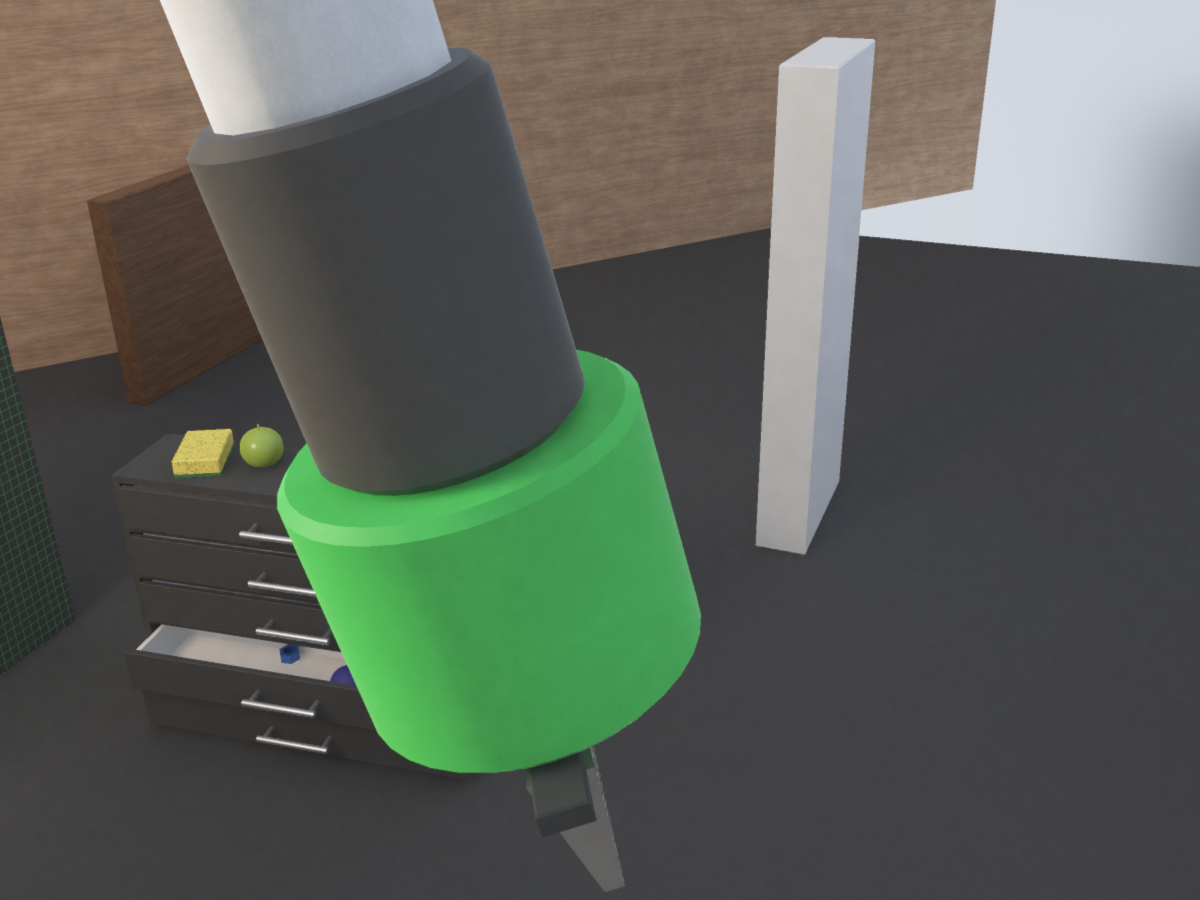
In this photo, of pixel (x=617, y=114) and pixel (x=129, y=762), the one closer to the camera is pixel (x=129, y=762).
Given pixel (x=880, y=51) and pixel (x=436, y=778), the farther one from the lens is pixel (x=880, y=51).
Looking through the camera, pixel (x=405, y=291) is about twenty-two centimetres away.
